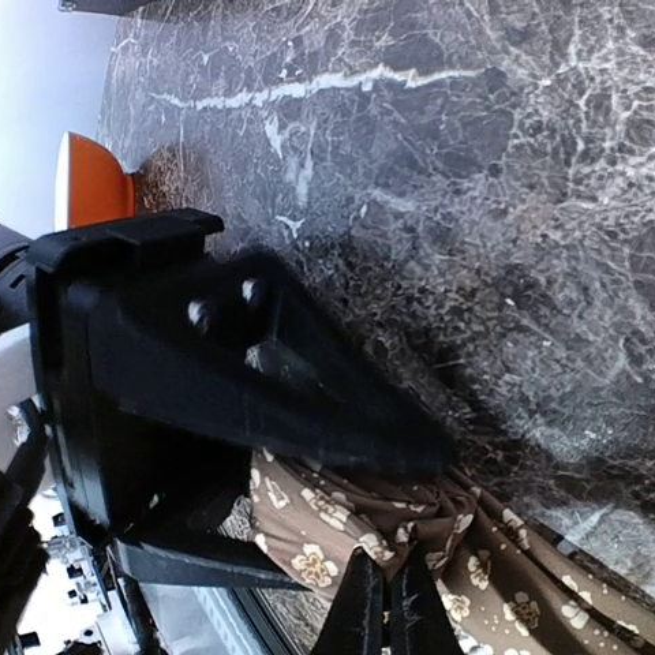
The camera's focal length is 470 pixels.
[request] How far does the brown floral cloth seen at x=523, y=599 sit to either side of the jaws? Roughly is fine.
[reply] 3 cm to the right.
